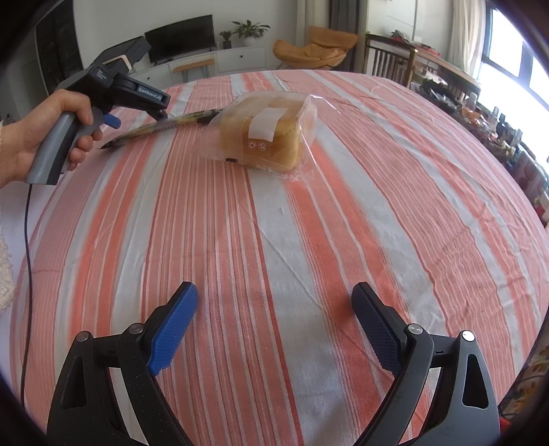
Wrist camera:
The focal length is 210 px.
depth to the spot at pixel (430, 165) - 19.0 centimetres
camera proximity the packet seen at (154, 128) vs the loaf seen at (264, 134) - the loaf
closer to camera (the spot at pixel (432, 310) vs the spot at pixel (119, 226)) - the spot at pixel (432, 310)
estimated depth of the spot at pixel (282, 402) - 7.9 centimetres
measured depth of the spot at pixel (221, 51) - 180.2 centimetres
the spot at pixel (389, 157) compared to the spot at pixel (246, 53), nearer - the spot at pixel (389, 157)
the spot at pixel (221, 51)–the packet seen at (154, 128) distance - 250.6 centimetres
